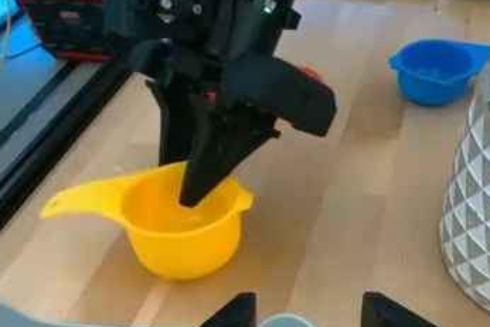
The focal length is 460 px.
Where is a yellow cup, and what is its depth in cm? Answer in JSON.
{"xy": [183, 238], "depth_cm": 28.1}
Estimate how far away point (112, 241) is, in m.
0.35
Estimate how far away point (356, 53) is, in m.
0.48
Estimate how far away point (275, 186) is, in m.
0.37
